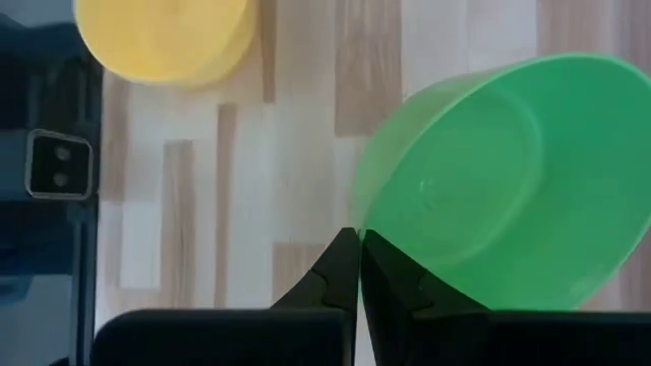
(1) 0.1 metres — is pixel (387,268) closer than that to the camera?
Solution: yes
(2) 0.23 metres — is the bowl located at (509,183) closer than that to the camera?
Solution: yes
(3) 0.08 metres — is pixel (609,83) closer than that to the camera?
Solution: no
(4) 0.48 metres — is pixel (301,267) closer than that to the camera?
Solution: yes
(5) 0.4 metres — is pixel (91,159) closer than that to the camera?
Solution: yes
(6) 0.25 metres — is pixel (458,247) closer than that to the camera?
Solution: yes
